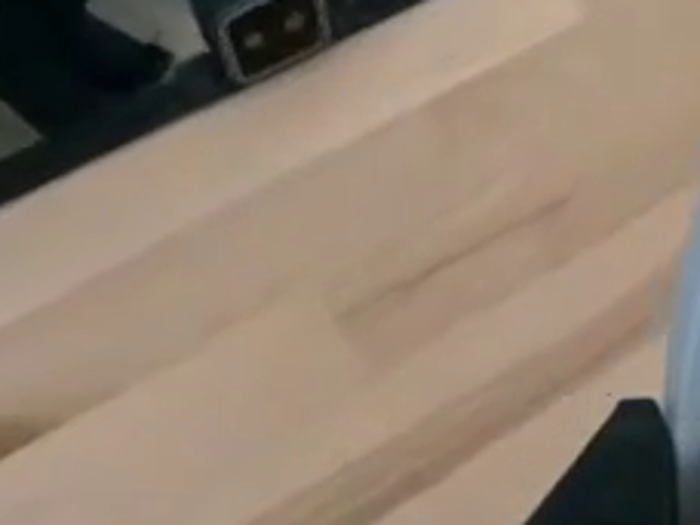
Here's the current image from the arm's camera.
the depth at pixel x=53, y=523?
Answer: Estimated at 38.2 centimetres.
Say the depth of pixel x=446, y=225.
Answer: Close to 41.5 centimetres.
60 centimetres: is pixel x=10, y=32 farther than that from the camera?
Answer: Yes.
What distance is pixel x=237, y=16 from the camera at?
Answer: Around 40.4 centimetres.
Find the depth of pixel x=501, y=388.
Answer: Estimated at 38.7 centimetres.
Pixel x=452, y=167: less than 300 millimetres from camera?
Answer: No.
